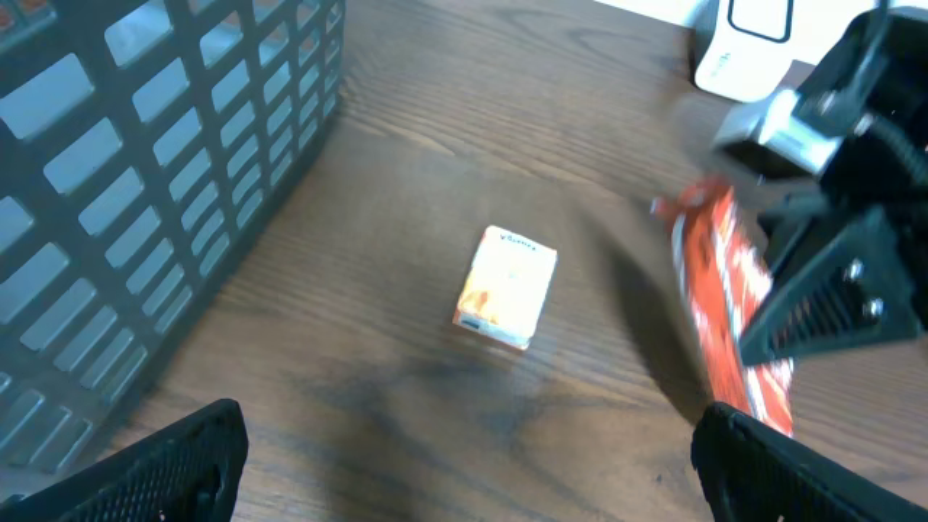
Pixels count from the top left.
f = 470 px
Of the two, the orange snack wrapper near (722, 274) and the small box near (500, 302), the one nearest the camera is the orange snack wrapper.
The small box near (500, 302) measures 0.05m across.
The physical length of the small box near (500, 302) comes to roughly 0.07m.
